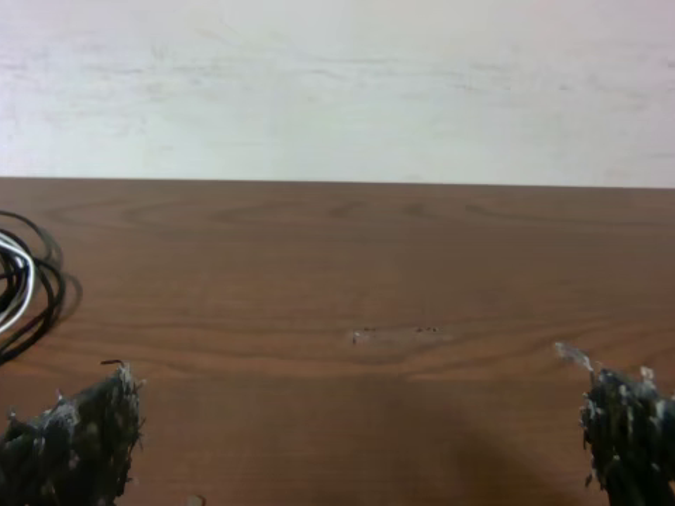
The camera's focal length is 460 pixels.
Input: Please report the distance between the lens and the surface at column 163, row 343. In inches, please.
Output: 13.8 in
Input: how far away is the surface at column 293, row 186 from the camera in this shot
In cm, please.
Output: 60.9 cm
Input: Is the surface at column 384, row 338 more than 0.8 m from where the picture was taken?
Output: No
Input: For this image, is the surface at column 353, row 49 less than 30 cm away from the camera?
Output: No
